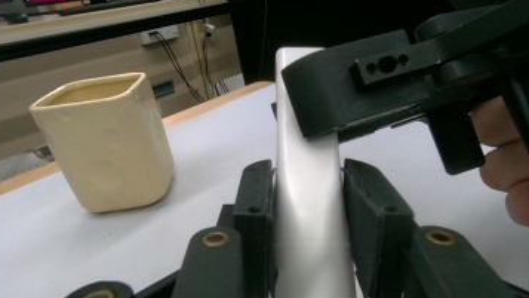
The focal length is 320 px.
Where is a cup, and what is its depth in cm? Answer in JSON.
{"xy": [97, 116], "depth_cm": 24.8}
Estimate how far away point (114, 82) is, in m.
0.31
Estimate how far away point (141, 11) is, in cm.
113.5
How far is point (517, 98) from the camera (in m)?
0.10
